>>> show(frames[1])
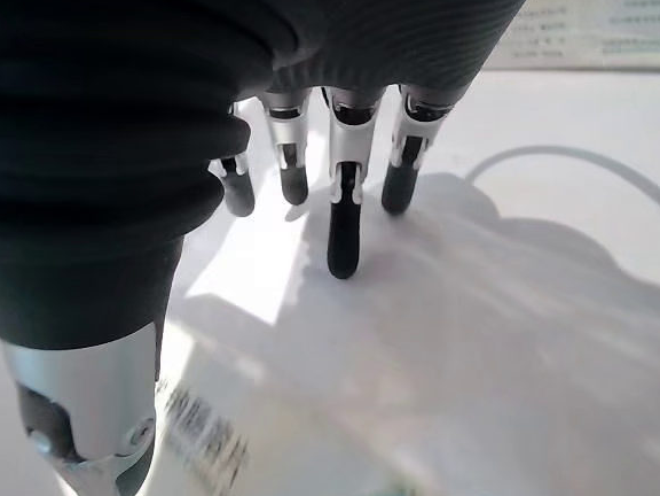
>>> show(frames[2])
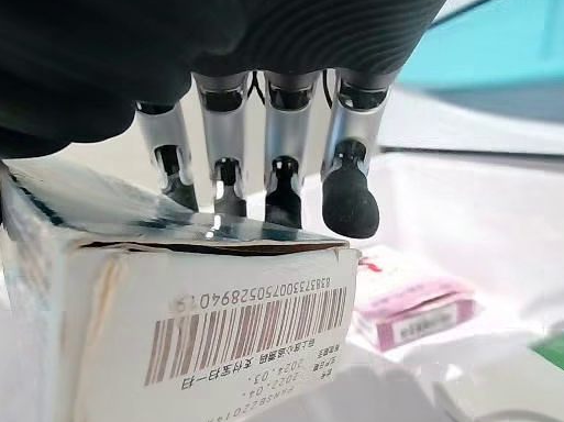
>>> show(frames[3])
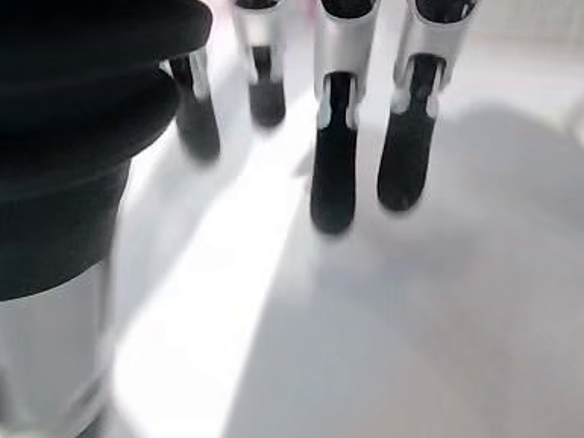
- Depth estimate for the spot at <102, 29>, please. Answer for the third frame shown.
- The depth is 4.9 centimeters.
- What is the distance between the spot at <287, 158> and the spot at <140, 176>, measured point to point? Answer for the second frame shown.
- Looks like 44.9 centimeters.
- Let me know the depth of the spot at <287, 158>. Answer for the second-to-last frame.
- Looks like 13.7 centimeters.
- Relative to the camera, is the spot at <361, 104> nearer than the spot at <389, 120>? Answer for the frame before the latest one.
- yes
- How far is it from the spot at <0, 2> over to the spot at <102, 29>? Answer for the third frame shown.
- ~0.9 centimeters
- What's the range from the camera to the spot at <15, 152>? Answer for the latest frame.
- It's roughly 5.0 centimeters from the lens.
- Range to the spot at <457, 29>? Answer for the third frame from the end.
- Somewhere near 7.5 centimeters.
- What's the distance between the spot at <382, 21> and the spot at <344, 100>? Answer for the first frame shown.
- Best guess: 3.5 centimeters.
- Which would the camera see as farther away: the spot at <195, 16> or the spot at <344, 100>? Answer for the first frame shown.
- The spot at <344, 100> is deeper.
